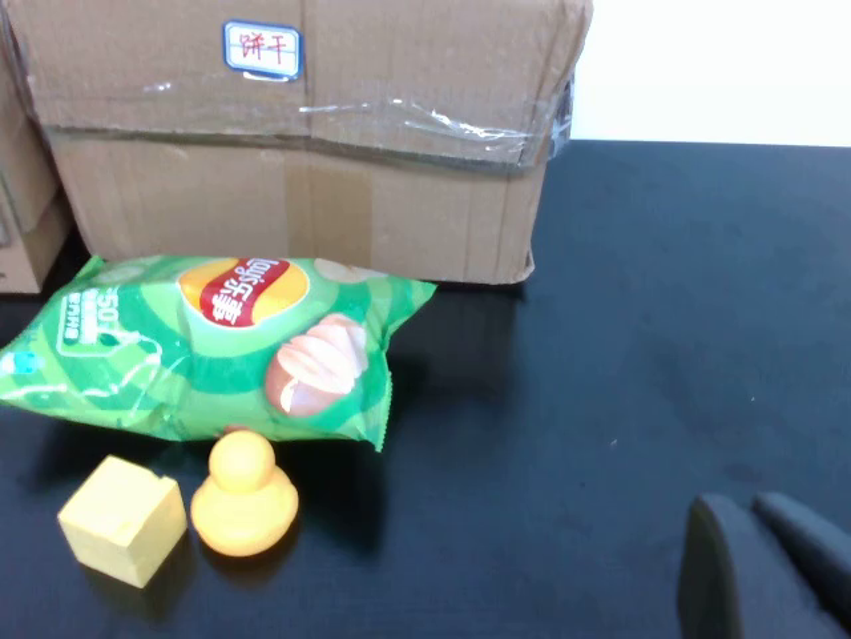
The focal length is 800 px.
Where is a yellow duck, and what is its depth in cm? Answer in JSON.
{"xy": [243, 495], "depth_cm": 36.2}
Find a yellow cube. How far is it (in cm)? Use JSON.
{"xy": [122, 519], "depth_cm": 34.1}
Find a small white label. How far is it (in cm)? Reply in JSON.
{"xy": [262, 48], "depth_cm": 40.2}
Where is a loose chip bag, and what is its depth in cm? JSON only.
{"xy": [213, 346], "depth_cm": 38.3}
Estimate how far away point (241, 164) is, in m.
0.454
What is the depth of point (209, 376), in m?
0.383
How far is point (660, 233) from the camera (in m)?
0.575
